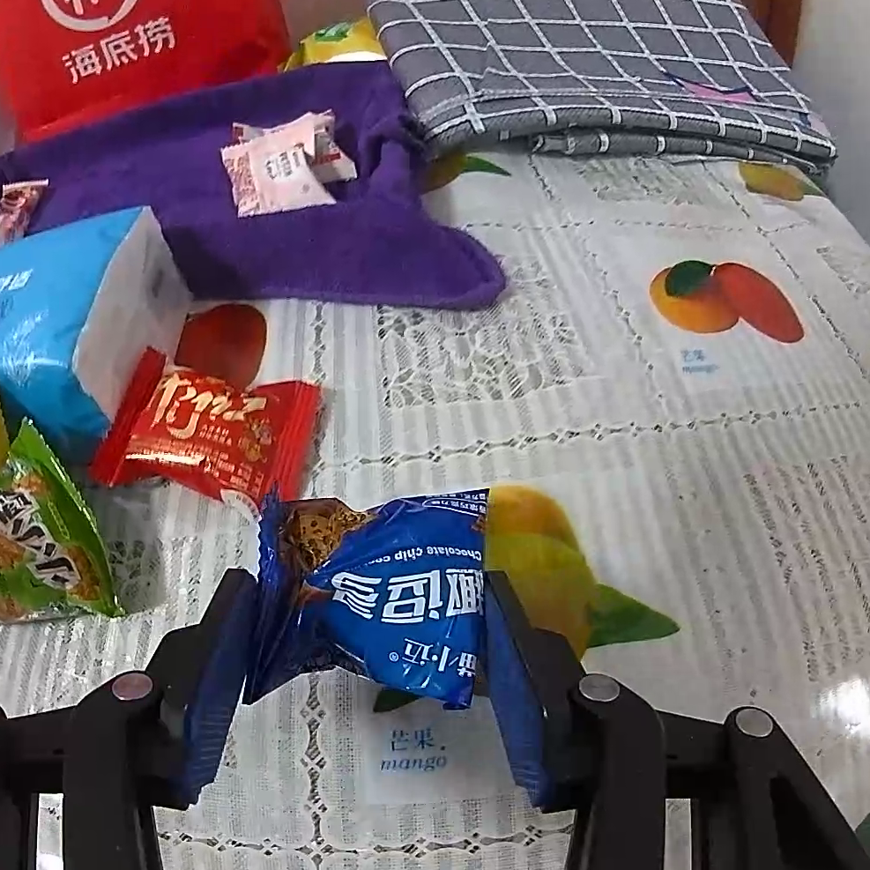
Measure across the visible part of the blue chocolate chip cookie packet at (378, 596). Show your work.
Physical size ≈ 4.6 cm
Edges: (259, 593), (482, 599)
Apparent size = √((482 - 259)² + (599 - 593)²) = 223 px
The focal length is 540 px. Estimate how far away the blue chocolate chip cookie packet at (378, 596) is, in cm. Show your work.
Depth = focal length · physical size / apparent size = 540 · 4.6 / 223 = 11.1 cm
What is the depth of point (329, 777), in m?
0.123
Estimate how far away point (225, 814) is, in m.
0.119
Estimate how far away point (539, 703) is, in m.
0.073
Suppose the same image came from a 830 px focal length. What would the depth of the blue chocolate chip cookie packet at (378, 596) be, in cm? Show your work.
Depth = focal length · physical size / apparent size = 830 · 4.6 / 223 = 17.1 cm
